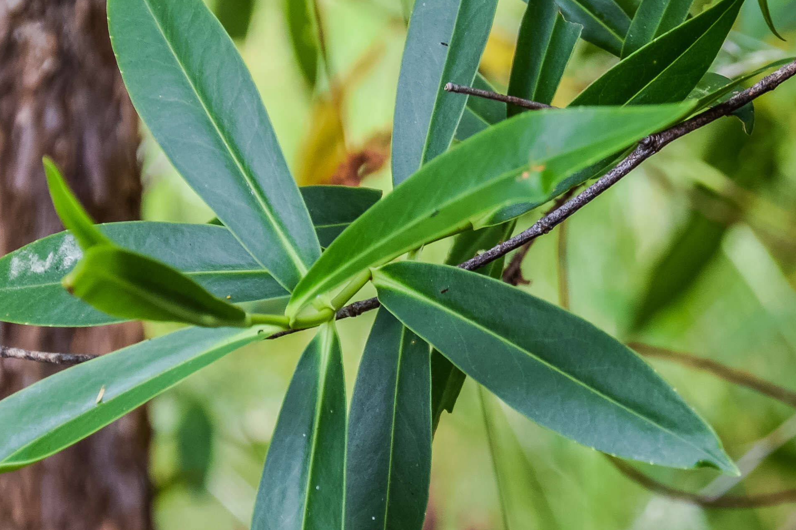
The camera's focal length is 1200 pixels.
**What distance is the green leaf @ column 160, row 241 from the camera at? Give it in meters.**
0.255

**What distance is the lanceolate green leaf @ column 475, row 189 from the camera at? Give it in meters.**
0.201

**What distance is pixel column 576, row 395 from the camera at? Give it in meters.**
0.226

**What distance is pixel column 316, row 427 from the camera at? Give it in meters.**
0.243

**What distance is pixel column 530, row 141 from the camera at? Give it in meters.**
0.196

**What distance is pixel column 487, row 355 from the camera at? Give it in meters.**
0.230

